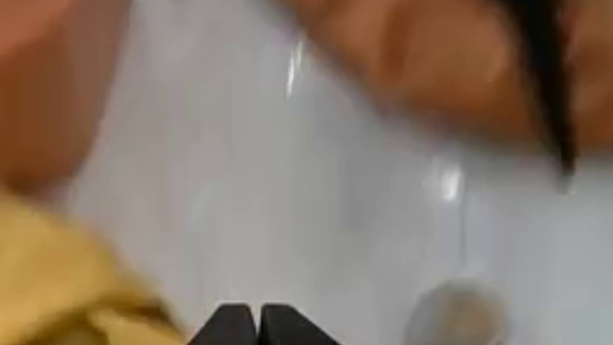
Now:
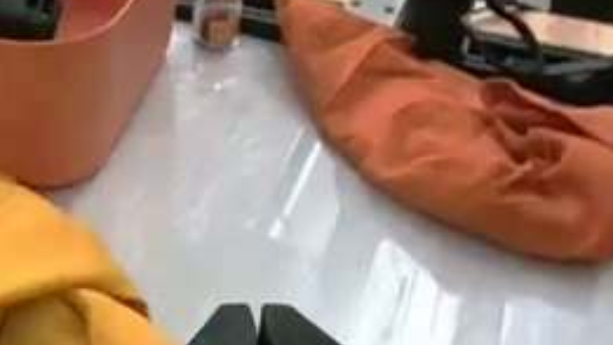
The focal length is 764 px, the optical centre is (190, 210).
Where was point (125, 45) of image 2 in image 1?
[82, 10]
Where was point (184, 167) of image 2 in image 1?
[178, 121]
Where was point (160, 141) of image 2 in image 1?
[148, 95]
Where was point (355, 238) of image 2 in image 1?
[373, 165]
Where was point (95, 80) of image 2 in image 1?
[60, 67]
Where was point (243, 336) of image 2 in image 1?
on the gripper
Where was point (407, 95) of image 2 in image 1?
out of view
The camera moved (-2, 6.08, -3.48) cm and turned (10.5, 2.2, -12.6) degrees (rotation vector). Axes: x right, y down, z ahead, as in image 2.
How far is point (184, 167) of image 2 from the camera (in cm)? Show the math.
In image 1: (178, 121)
Lens distortion: small
With the camera's turn undone = (178, 121) rotated by (-10.5, -2.2, 12.6) degrees = (153, 257)
Parallax in y = 257 - 167 = 90 px
Pixels from centre = 257 - 210 = 47 px
Depth = (focal length * move down - pixels from centre * move ahead) / parallax = (764 * 6.08 - 47 * (-3.48)) / 90 = (4645.12 - (-163.56)) / 90 = 4808.68 / 90 = 53.4 cm
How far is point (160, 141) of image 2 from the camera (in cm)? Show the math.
In image 1: (148, 95)
Lens distortion: small
With the camera's turn undone = (148, 95) rotated by (-10.5, -2.2, 12.6) degrees = (130, 225)
Parallax in y = 225 - 141 = 84 px
Pixels from centre = 225 - 210 = 15 px
Depth = (focal length * move down - pixels from centre * move ahead) / parallax = (764 * 6.08 - 15 * (-3.48)) / 84 = (4645.12 - (-52.2)) / 84 = 4697.32 / 84 = 55.9 cm
